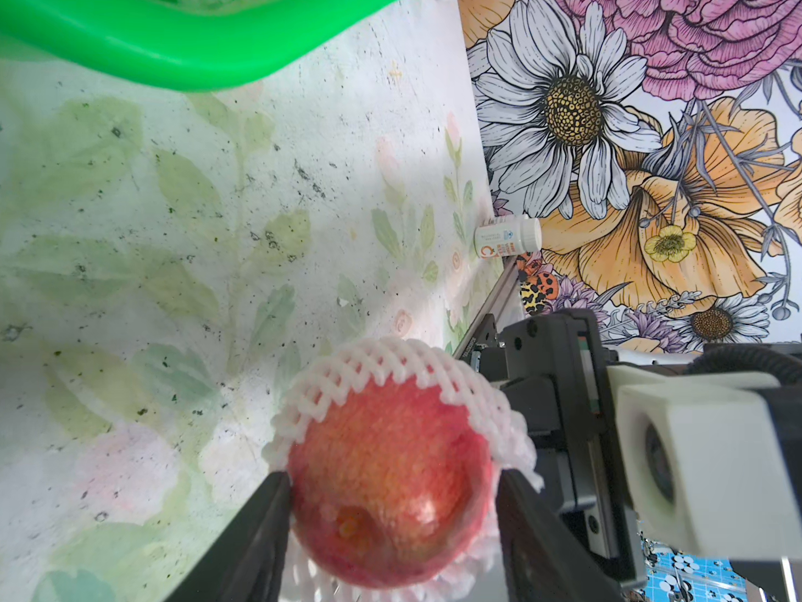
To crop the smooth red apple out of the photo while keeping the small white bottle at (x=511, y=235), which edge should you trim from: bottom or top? Bottom.
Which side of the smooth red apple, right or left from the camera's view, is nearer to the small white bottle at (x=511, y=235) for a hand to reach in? Right.
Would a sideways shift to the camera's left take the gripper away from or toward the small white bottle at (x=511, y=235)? Away from.
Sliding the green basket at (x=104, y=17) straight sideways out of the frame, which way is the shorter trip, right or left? Left.
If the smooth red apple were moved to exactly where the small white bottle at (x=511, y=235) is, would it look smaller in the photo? Yes.
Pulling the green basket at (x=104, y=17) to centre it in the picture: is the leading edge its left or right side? Right.
